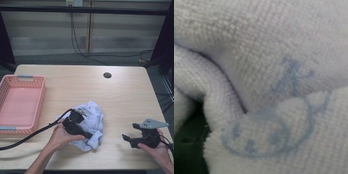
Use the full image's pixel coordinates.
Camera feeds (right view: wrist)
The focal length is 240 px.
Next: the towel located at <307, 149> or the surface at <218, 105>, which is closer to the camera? The towel located at <307, 149> is nearer the lens.
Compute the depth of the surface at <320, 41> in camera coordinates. It's about 70 millimeters away.
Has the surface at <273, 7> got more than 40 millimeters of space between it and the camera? Yes
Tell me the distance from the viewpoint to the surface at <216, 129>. 79 millimeters from the camera.
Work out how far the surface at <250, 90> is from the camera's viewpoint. Depth: 74 millimeters.
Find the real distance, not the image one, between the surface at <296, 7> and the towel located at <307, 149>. Estimated: 41 millimeters.
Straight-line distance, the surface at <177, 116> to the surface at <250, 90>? approx 29 millimeters
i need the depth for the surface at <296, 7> 70 millimeters.
